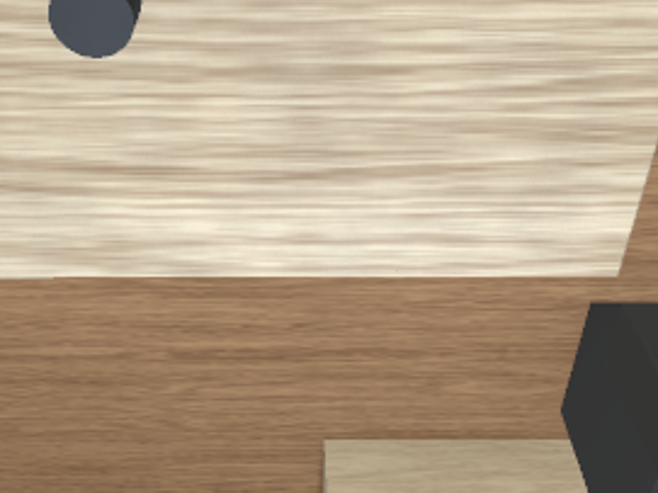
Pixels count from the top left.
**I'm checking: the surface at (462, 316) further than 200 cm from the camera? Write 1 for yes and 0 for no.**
0

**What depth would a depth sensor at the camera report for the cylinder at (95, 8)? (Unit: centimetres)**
38.9 cm

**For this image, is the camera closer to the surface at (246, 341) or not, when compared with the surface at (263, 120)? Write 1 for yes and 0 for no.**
0

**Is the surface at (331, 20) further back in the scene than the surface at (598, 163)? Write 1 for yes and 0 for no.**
0

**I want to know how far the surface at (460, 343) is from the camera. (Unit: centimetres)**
165.9 cm

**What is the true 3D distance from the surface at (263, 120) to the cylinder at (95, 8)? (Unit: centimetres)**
11.5 cm

